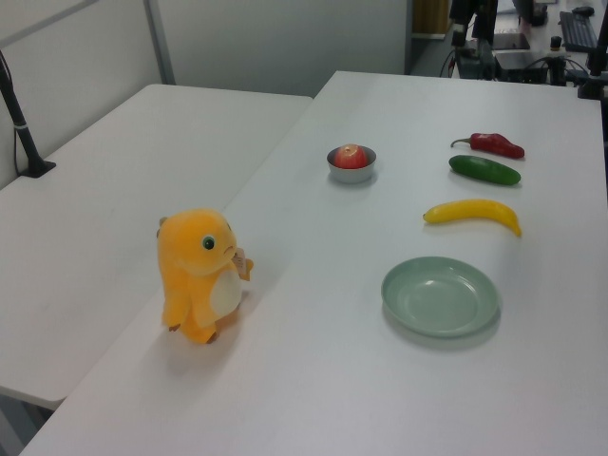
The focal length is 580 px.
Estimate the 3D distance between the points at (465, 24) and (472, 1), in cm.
4.1
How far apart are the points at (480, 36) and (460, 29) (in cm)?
10.3
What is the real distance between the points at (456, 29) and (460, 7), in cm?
3.7
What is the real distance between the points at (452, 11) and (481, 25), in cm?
12.2
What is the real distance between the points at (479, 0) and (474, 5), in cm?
1.1
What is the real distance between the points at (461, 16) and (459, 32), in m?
0.034
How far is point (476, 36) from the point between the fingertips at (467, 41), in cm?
4.3
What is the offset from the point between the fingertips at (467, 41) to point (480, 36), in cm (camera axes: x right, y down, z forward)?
3.0, -1.7, 2.7
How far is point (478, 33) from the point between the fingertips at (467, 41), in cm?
4.4
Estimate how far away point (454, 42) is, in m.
0.988
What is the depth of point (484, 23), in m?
1.043
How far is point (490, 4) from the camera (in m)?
1.011
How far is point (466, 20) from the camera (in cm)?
96.1
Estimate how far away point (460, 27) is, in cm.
97.1
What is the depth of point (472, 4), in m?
0.975
